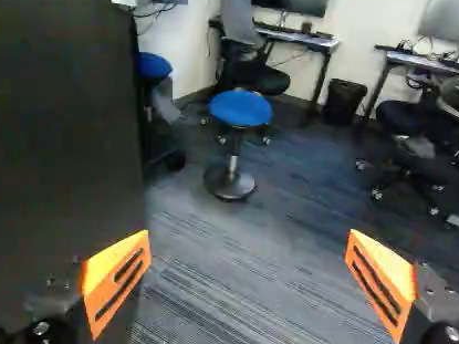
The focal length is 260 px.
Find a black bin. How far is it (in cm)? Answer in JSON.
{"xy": [346, 95], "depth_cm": 261.9}
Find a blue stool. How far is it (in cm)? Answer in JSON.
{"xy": [243, 111], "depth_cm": 128.0}
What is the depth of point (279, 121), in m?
2.644
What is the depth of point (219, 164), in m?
1.870
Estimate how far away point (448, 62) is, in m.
2.164
